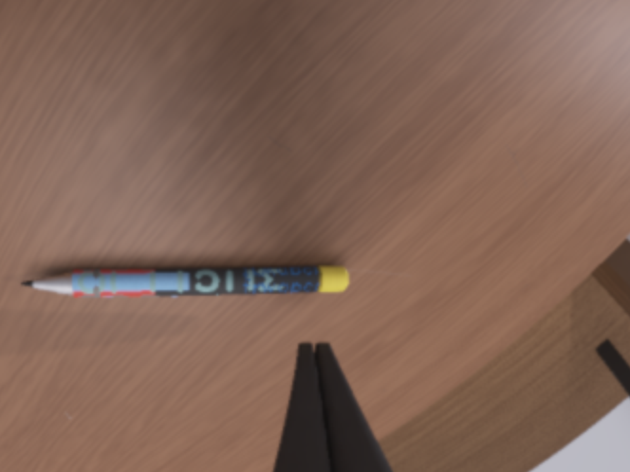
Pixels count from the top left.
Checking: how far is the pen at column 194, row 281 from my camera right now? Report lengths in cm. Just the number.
12
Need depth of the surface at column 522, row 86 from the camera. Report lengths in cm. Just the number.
12
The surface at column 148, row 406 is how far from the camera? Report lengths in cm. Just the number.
16
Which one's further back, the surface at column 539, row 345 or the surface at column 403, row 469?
surface at column 403, row 469
